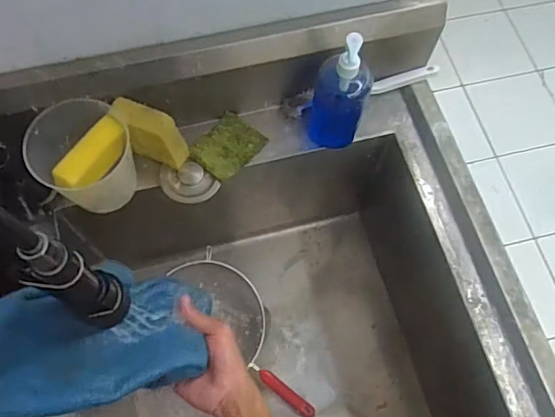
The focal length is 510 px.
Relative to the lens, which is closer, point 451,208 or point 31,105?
point 31,105

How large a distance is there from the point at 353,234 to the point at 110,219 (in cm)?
46.7

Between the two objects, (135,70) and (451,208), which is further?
(451,208)

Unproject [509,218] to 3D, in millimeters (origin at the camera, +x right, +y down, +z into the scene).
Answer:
(772, 34, 1689)

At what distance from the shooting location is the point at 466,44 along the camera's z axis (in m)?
1.968

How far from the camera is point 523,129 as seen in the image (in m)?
1.762

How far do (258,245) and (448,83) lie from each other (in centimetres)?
123.1

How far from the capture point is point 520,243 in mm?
1667

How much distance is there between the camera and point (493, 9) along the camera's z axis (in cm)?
204.6

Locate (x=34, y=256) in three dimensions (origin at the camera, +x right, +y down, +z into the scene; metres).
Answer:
(-0.159, 0.032, 0.334)

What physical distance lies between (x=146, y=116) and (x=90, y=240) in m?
0.295

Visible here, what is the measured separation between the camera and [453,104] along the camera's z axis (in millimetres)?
1861

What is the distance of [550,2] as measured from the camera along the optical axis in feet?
6.776

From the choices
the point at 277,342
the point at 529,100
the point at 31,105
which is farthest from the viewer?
the point at 529,100

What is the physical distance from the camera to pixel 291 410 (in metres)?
0.879

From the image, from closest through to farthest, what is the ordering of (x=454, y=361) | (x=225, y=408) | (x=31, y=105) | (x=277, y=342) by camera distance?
(x=225, y=408)
(x=31, y=105)
(x=454, y=361)
(x=277, y=342)

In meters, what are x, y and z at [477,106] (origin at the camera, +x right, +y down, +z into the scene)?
(0.713, -0.364, 1.811)

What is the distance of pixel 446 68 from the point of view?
6.175 ft

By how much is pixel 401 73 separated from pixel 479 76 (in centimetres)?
126.0

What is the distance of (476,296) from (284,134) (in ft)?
1.121

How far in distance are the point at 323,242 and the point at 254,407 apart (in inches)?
20.27

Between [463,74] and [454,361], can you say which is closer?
[454,361]

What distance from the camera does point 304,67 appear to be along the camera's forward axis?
744 mm
